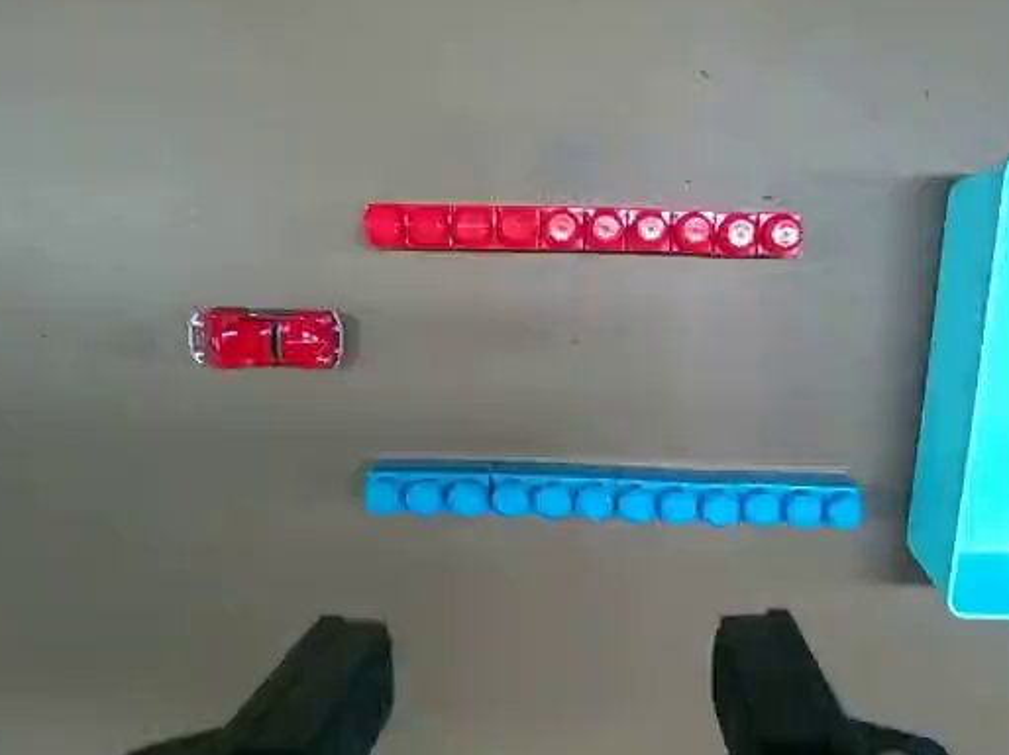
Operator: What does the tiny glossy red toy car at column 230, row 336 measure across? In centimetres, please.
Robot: 4.1 cm
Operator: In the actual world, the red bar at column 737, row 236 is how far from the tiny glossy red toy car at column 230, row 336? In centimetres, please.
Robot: 37.6 cm
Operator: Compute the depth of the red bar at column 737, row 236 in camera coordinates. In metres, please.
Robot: 0.544 m
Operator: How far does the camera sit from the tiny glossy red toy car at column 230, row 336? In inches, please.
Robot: 21.8 in
